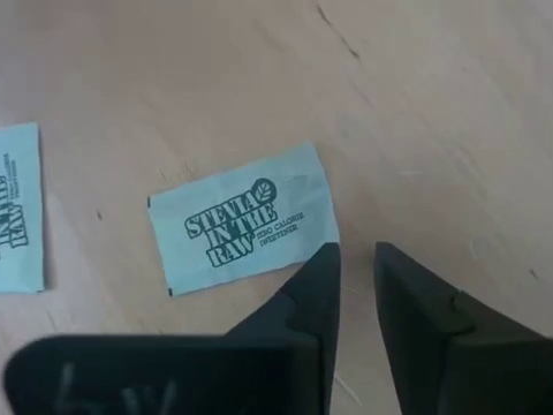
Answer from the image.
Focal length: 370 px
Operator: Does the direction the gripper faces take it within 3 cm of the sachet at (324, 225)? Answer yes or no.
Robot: yes
